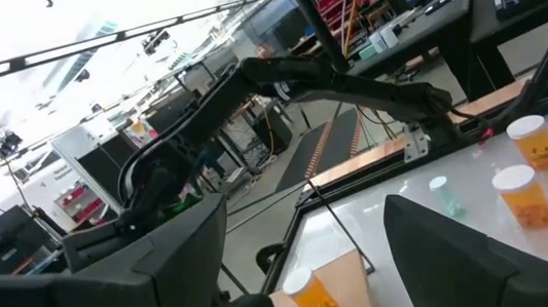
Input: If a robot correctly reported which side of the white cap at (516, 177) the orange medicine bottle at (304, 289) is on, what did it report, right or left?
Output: left
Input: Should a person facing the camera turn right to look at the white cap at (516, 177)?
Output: no
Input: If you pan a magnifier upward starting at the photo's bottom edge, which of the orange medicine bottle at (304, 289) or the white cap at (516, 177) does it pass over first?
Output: the orange medicine bottle
